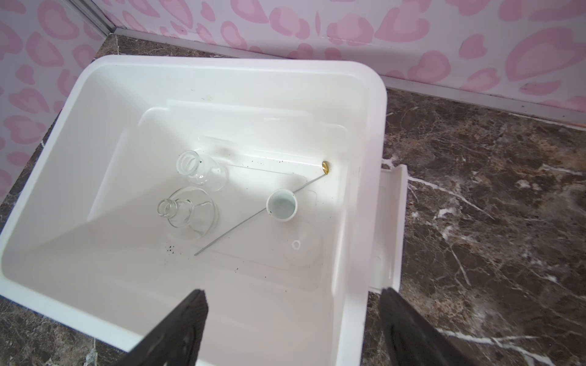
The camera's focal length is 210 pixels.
From the camera's point of view, which is nearer: the surface at <112, 300> or the surface at <255, 44>? Format: JSON
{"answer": "surface at <112, 300>"}

Which one is deeper in the image, the surface at <400, 71> or the box at <222, 64>? Format: JSON
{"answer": "surface at <400, 71>"}

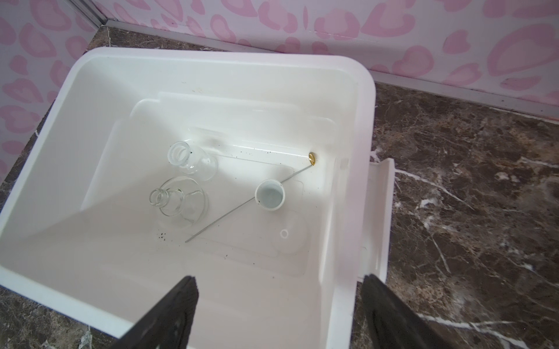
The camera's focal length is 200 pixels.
From the camera's point of view, which is nearer: the surface at <458, 290> or the surface at <191, 223>? Format: JSON
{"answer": "surface at <458, 290>"}

Which one is deeper in the image, the surface at <124, 142> or the surface at <377, 224>? Format: JSON
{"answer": "surface at <124, 142>"}

